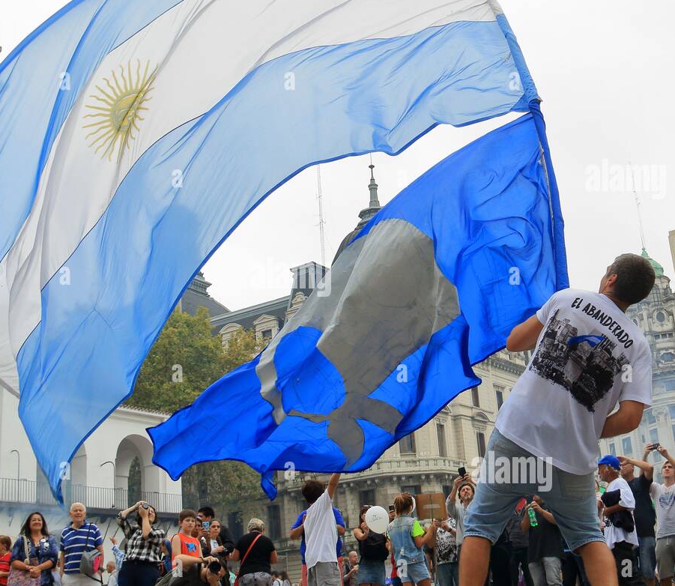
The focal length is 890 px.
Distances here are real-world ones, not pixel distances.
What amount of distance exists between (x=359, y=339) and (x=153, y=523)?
7105 mm

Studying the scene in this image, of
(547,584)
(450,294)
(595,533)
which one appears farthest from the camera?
(547,584)

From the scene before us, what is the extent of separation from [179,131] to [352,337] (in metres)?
1.98

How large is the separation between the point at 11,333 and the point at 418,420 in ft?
9.82

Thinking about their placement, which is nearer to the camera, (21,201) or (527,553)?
(21,201)

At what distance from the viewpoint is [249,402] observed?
6452 mm

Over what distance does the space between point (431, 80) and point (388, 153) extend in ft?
2.30

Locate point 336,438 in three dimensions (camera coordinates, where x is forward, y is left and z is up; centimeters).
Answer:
(620, 1, -102)

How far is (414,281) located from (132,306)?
76.4 inches

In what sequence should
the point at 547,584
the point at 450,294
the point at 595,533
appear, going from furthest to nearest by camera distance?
the point at 547,584, the point at 450,294, the point at 595,533

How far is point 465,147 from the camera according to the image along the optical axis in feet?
21.2

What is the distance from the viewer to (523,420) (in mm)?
4603

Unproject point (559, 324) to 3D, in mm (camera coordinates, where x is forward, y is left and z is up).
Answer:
(4639, -1140, -161)

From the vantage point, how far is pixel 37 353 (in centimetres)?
606

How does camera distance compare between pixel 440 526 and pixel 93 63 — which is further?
pixel 440 526

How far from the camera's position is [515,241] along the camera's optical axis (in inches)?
240

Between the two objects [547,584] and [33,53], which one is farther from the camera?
[547,584]

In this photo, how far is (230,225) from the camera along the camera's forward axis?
6152 millimetres

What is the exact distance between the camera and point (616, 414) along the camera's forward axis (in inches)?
184

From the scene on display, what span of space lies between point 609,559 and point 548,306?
54.8 inches

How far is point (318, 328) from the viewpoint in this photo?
633 cm

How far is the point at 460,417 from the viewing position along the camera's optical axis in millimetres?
63756

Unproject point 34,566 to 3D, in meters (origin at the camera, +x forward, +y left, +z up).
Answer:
(12.54, 4.37, -3.95)
